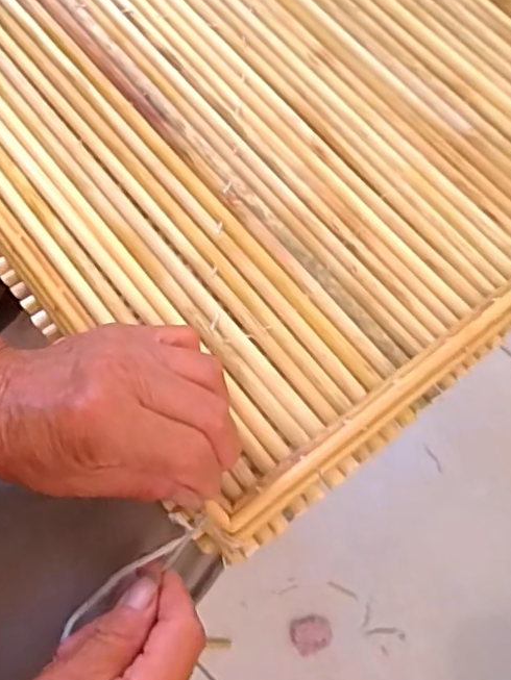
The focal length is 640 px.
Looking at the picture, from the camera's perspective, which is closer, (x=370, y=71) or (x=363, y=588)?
(x=370, y=71)

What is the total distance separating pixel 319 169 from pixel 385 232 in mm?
50

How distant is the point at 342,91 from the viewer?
35.9 cm

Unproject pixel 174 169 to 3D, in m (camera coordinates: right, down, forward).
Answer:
(-0.046, -0.096, 0.345)

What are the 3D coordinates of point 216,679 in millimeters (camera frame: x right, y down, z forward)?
(-45, 344, 689)

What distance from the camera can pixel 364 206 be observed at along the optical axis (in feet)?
1.139

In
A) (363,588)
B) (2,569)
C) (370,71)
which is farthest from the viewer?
(363,588)

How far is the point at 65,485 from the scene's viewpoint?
26.6cm

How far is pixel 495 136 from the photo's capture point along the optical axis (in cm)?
35.9

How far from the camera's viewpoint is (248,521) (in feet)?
0.969

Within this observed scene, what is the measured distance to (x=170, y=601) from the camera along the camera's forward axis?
277 mm

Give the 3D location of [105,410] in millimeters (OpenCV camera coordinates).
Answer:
(-58, 26, 244)

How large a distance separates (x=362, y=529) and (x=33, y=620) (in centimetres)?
48.0

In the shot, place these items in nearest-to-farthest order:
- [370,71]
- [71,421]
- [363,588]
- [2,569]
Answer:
[71,421]
[2,569]
[370,71]
[363,588]

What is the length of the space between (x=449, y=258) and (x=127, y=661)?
240mm

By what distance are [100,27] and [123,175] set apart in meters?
0.098

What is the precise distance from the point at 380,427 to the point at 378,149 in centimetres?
15.2

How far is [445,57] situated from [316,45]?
7.4 cm

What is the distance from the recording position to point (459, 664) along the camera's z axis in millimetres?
721

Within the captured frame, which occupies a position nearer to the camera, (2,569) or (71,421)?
(71,421)

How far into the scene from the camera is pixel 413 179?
0.352m

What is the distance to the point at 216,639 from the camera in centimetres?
69.6
